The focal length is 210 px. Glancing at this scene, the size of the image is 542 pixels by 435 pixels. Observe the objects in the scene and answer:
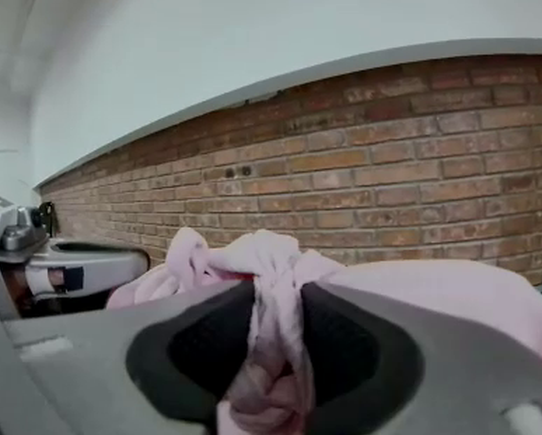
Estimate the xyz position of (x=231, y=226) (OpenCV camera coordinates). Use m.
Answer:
(-0.145, 0.035, 0.783)

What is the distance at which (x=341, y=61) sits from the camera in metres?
0.383

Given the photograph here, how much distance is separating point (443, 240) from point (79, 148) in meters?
1.895

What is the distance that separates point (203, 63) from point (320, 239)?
65.4cm

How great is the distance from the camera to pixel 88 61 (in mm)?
878

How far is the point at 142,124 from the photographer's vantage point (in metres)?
0.705

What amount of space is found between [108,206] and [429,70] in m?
1.745

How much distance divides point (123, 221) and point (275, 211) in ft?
3.304

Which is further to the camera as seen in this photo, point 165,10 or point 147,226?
point 147,226

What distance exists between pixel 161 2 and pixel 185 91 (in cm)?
50.5

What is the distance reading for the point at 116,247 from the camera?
18.4 cm

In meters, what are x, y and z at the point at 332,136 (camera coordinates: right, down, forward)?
(0.177, -0.225, 0.557)

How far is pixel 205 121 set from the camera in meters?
0.729

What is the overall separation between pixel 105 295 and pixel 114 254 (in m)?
0.052

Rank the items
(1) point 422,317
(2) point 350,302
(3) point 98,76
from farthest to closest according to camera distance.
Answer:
1. (3) point 98,76
2. (2) point 350,302
3. (1) point 422,317

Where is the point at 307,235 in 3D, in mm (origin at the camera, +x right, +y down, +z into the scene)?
(113, 56, 663)

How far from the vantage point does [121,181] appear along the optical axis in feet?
3.545

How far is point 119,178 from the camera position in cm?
108.5

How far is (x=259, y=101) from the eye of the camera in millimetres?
621

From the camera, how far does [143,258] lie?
18.4 cm

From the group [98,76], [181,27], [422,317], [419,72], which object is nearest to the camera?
[422,317]

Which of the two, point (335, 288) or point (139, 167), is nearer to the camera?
point (335, 288)

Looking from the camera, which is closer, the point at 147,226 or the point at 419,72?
the point at 419,72
